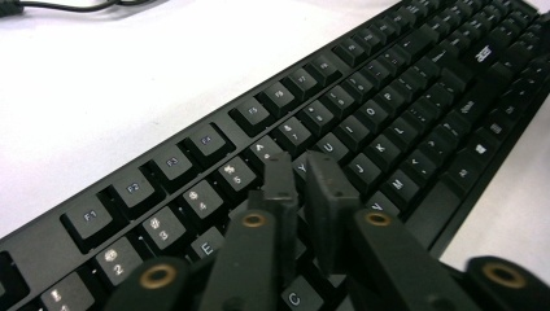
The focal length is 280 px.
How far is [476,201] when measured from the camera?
0.501 ft

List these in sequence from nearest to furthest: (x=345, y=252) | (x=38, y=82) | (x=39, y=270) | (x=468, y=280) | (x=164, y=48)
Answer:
(x=468, y=280) → (x=345, y=252) → (x=39, y=270) → (x=38, y=82) → (x=164, y=48)

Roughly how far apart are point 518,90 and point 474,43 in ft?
0.16

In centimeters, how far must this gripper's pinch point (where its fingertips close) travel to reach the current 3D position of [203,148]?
4.8

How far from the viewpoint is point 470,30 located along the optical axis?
0.22 metres

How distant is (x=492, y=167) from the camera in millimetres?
165

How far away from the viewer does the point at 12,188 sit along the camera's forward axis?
131 millimetres

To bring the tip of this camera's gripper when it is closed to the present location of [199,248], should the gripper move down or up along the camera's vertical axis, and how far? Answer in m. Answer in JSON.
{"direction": "down", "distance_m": 0.029}

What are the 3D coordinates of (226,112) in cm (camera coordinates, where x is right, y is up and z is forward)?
(-2.5, 2.3, 14.7)

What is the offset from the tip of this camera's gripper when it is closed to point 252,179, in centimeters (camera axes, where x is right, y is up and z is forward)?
(-2.0, -0.3, 1.5)

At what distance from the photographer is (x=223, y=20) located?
21.0 centimetres

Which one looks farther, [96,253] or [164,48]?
[164,48]

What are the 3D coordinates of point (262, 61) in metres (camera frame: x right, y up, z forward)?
(-0.009, 0.066, 0.196)

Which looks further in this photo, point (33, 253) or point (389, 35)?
point (389, 35)

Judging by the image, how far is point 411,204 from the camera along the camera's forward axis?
14.4 centimetres

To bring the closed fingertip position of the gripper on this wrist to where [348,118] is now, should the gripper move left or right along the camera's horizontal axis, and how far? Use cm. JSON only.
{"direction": "right", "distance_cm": 3.1}

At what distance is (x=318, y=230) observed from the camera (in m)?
0.09

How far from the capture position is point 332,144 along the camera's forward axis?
14.6 cm

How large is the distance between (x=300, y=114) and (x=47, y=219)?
0.12m

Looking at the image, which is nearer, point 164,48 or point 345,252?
point 345,252

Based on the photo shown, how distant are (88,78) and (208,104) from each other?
0.236 feet

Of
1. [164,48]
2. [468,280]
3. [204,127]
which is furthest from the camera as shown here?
[164,48]

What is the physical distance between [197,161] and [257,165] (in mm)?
28

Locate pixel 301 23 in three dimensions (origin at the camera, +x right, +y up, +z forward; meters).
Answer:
(0.021, 0.105, 0.222)

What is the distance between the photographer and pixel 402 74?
0.592 ft

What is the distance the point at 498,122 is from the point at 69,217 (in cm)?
23.7

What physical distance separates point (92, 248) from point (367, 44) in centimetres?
19.0
